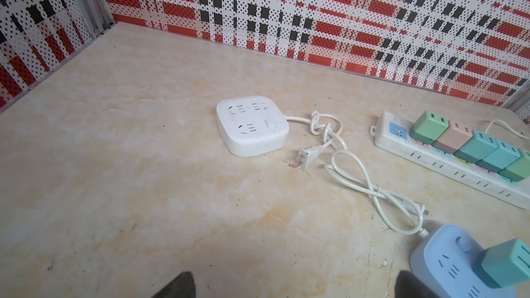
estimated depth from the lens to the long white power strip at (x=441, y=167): 37.2 cm
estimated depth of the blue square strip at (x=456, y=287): 22.6 cm
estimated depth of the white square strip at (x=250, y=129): 30.0 cm
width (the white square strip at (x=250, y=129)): 10.4 cm
